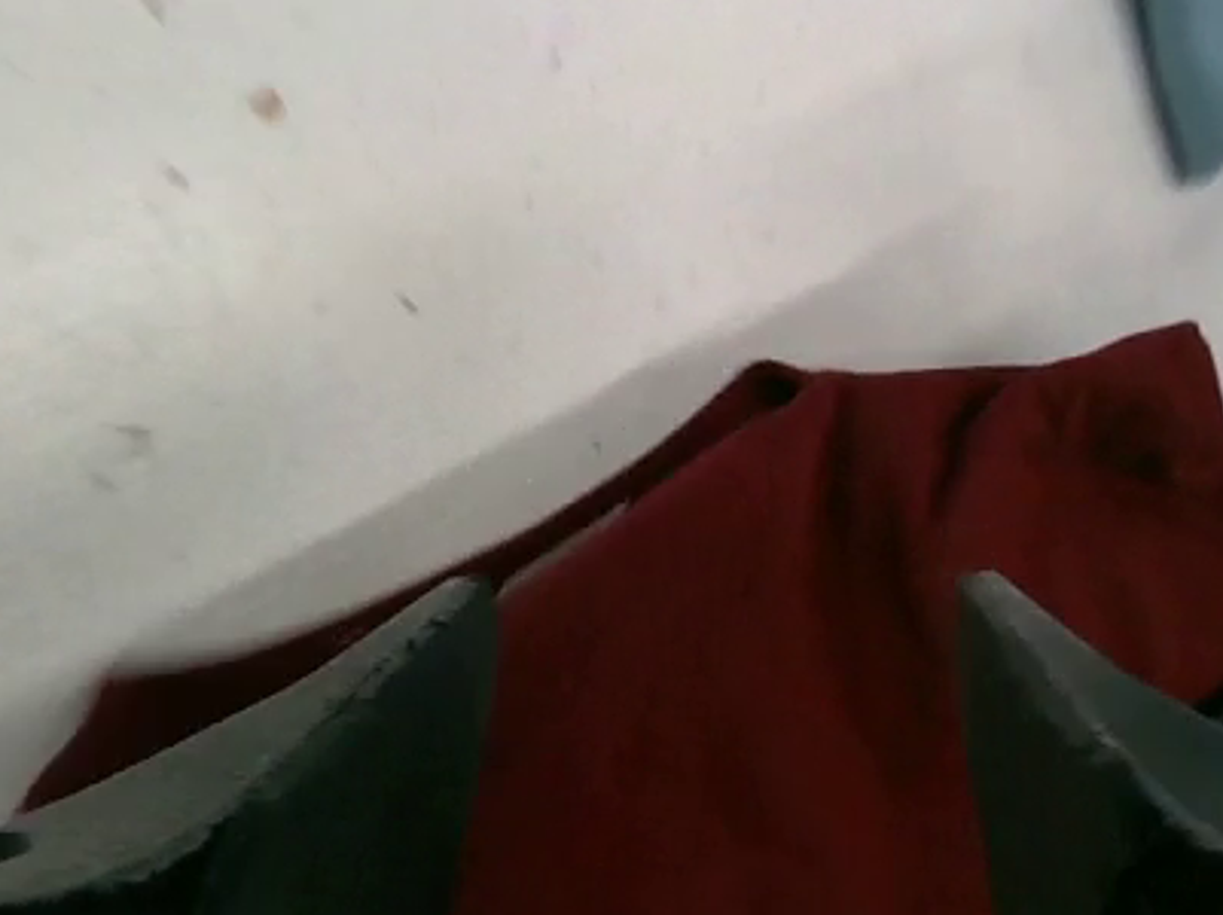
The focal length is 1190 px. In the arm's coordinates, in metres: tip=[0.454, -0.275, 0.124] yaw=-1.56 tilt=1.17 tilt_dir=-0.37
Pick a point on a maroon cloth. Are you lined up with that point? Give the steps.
Maroon cloth: at (721, 907)
Where the gripper would land if lowered straight down: (381, 597)
Gap right in the image ~ 0.070 m
Gap up in the image ~ -0.063 m
Image right, in the arm's axes = (cos(yaw), sin(yaw)) = (cos(-1.56), sin(-1.56)) = (0.011, -1.000)
Image up, in the arm's axes = (-sin(yaw), cos(yaw)) = (1.000, 0.011)
Move = gap right * image right + gap up * image up = 0.070 * (0.011, -1.000) + (-0.063) * (1.000, 0.011) = (-0.062, -0.071) m
Target = tip + move = (0.454, -0.275) + (-0.062, -0.071) = (0.392, -0.346) m
Length of the move = sqrt((-0.062)**2 + (-0.071)**2) = 0.094 m
Lined up (within 0.02 m)? 0.094 >= 0.02, so no
